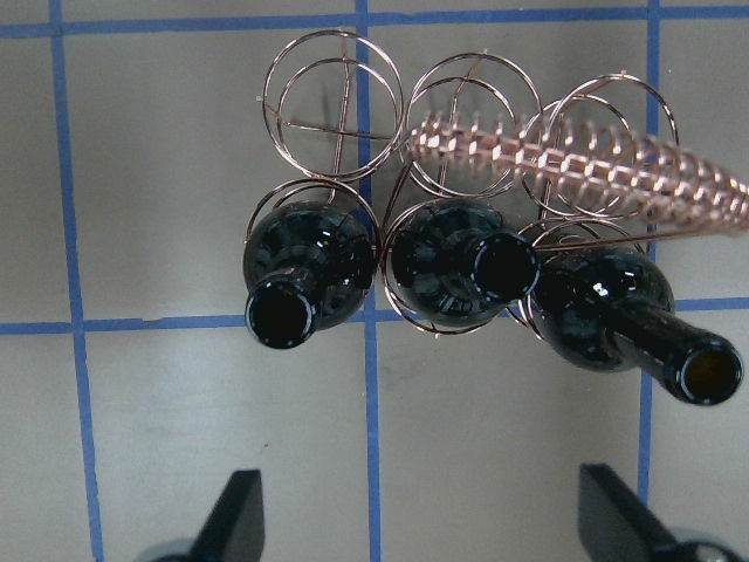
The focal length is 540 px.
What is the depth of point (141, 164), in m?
0.435
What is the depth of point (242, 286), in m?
0.448
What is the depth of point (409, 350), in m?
0.456
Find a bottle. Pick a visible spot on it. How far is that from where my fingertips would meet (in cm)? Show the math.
Where the fingertips would meet: at (418, 480), depth ≈ 16.0 cm
Bottle: at (308, 295), depth ≈ 19.2 cm
Forward = object depth - fingertip depth = 19.2 - 16.0 = 3.2 cm
Right of the fingertips ≈ -3.7 cm
Down from the fingertips ≈ -5.4 cm
Distance = √(forward² + right² + down²) = √(3.2² + (-3.7)² + (-5.4)²) = 7.3 cm
